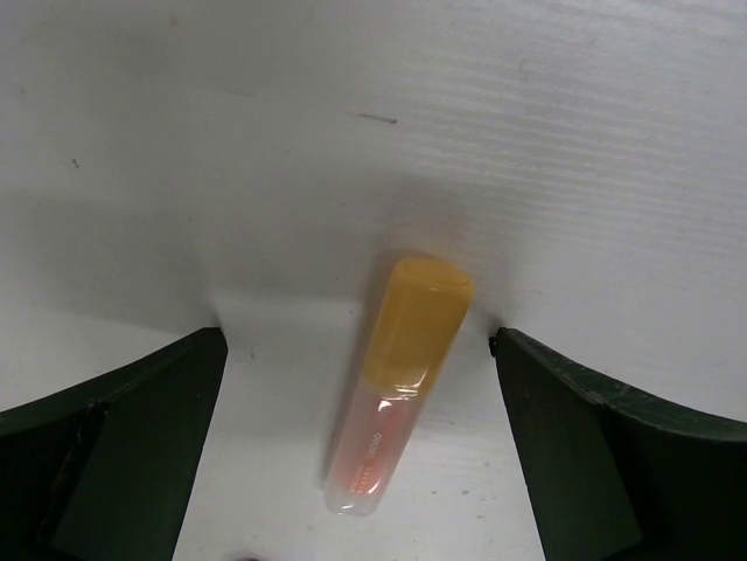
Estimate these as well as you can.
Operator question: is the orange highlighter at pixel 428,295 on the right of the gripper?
Yes.
